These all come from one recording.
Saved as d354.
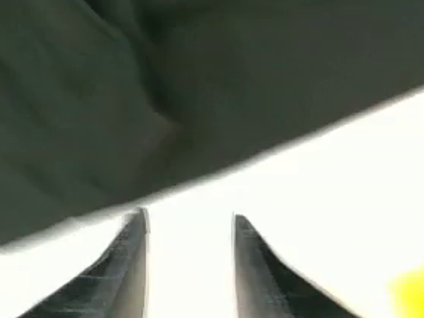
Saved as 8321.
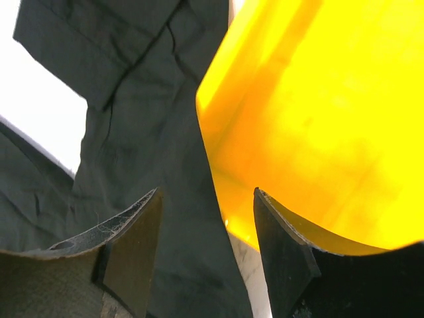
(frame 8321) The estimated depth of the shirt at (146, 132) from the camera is 246mm.
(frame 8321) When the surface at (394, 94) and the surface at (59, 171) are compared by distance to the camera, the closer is the surface at (394, 94).
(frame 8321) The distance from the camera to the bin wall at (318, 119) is 209mm.
